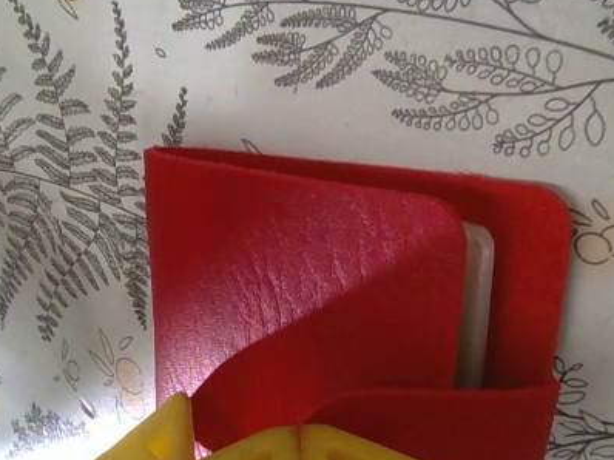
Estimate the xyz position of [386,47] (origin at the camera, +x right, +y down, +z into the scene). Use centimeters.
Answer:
(1.4, -3.2, 10.5)

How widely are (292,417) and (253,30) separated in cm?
7.6

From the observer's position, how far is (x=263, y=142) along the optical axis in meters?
0.122

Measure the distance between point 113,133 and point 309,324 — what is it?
0.237ft

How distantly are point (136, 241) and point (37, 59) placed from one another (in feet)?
0.183

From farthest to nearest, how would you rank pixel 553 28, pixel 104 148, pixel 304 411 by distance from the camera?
pixel 104 148 → pixel 304 411 → pixel 553 28

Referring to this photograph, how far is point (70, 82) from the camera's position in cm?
15.0

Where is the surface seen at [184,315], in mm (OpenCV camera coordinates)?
(-26, 18, 129)

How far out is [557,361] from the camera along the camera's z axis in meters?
0.099

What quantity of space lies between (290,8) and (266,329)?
2.40 inches

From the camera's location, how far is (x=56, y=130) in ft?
0.514

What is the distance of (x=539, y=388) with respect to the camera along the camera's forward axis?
0.093 m

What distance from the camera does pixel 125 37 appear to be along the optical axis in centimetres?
13.7

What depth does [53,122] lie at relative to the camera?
15.6cm

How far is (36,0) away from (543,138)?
0.128m

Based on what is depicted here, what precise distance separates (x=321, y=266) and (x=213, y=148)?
0.040 metres

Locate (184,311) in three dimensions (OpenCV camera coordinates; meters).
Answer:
(-0.026, 0.017, 0.129)

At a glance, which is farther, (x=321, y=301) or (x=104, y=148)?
(x=104, y=148)

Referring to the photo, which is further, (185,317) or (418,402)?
(185,317)

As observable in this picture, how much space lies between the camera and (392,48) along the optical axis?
10.4 cm

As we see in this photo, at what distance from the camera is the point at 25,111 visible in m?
0.162

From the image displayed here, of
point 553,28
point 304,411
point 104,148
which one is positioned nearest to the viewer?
point 553,28

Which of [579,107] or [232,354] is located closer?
[579,107]
